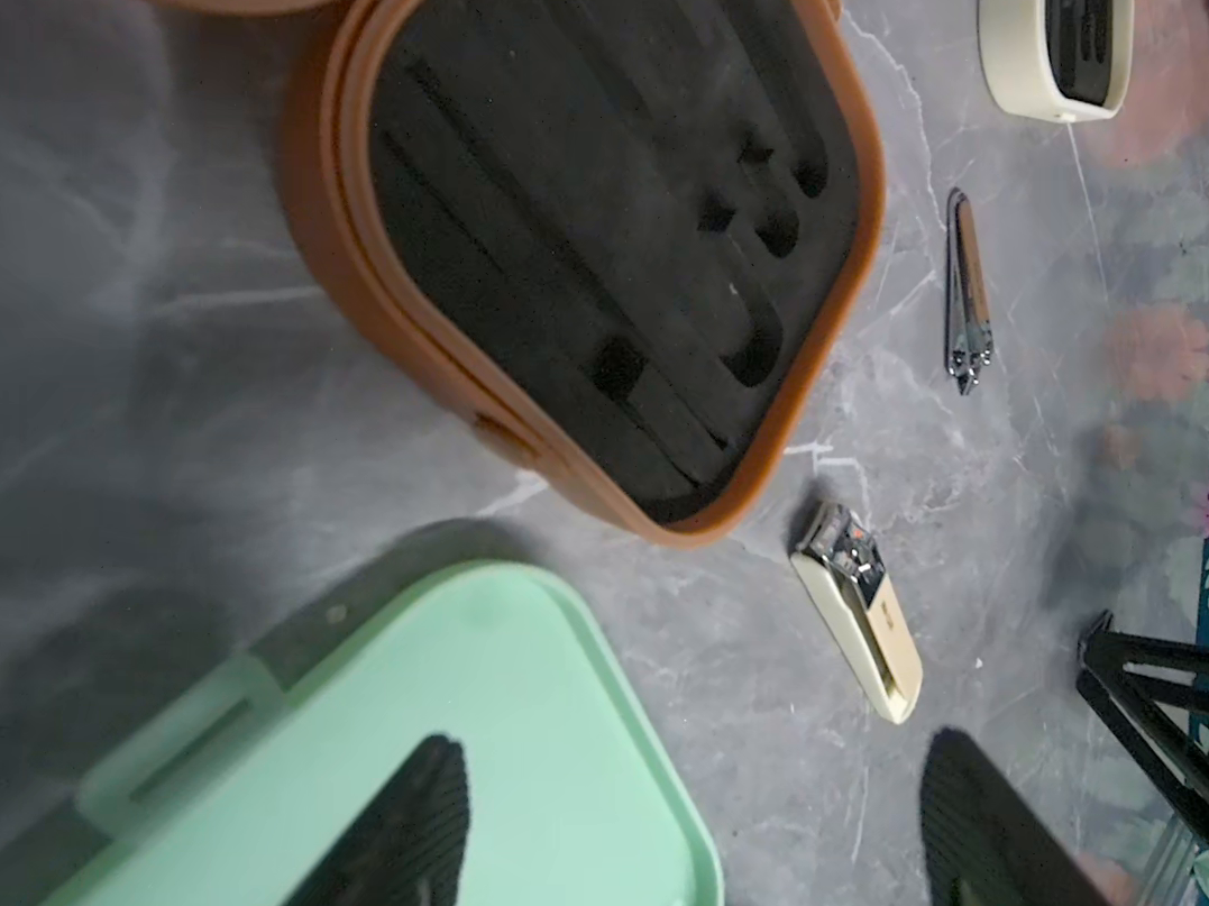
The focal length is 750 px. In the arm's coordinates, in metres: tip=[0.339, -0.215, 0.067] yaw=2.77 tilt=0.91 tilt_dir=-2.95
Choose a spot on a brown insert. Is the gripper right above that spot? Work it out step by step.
Brown insert: at (601, 166)
Where the gripper would land: (493, 651)
Gap right in the picture ≈ 0.012 m
Gap up in the picture ≈ 0.078 m
Picture right, in the arm's axes = (cos(yaw), sin(yaw)) = (cos(2.77), sin(2.77)) = (-0.932, 0.363)
Picture up, in the arm's axes = (-sin(yaw), cos(yaw)) = (-0.363, -0.932)
Move = gap right × picture right + gap up × picture up = 0.012 × (-0.932, 0.363) + 0.078 × (-0.363, -0.932) = (-0.039, -0.068) m
New position = tip + move = (0.339, -0.215) + (-0.039, -0.068) = (0.300, -0.283) m
Length of the move = √((-0.039)² + (-0.068)²) = 0.078 m
Lined up (within 0.02 m)? 0.078 ≥ 0.02, so no
